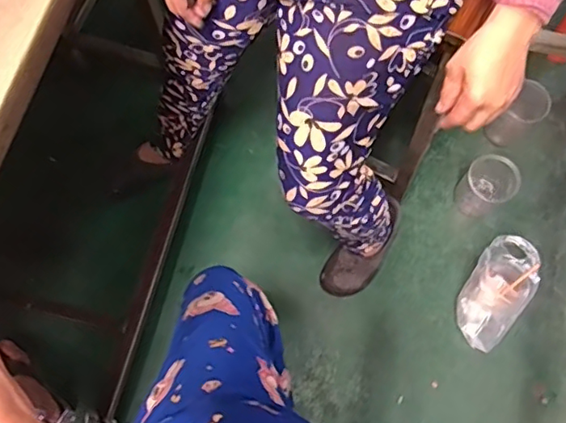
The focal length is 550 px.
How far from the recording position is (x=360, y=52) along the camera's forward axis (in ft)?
2.050

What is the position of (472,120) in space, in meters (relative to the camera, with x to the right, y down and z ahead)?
(0.208, -0.100, 0.609)

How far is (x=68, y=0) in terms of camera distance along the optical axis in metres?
0.534

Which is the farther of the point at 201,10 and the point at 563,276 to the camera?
the point at 563,276

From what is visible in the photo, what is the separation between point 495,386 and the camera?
115.5 cm

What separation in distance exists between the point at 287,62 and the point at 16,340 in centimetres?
89.4

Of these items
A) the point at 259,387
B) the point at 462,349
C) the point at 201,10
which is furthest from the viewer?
the point at 462,349

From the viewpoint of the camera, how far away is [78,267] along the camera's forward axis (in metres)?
1.244

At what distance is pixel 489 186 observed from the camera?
4.252 feet

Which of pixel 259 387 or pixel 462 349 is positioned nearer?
pixel 259 387

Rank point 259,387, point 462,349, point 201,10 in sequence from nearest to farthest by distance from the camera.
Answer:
point 259,387 < point 201,10 < point 462,349

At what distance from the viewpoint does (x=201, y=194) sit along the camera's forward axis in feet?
4.311

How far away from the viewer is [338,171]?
29.13 inches

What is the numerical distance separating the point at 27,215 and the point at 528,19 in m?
1.074

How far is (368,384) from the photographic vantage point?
1167 mm

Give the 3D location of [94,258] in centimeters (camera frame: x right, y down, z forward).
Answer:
(-42.6, 10.7, 125.0)

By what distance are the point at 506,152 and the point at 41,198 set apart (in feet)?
3.588

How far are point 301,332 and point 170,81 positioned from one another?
22.97 inches

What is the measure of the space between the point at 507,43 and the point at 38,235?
1046mm

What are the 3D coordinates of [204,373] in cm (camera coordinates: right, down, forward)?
(-7.7, 16.0, 54.5)

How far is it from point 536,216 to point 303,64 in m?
0.869

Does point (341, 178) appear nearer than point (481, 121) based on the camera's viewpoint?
No

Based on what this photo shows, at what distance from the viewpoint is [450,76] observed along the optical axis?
602mm
